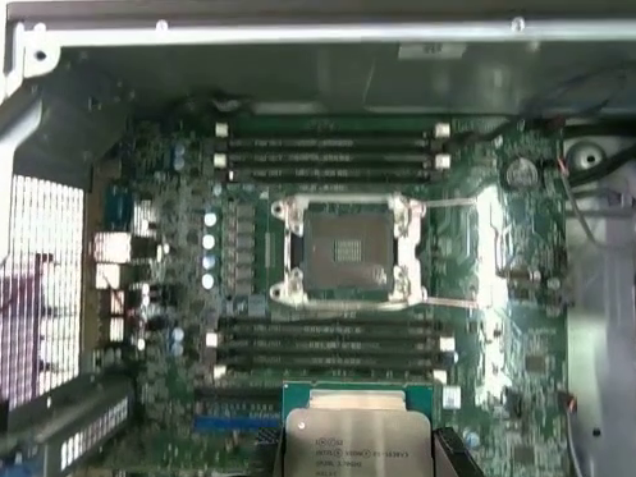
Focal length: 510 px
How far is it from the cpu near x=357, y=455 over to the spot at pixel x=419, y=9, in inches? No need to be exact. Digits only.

6

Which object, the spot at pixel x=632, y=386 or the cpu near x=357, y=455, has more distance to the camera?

spot at pixel x=632, y=386

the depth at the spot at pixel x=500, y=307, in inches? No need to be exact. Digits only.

13

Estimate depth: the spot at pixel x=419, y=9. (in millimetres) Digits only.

191

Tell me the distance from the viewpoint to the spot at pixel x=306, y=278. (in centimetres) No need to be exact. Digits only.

34

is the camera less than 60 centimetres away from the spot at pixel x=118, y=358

yep

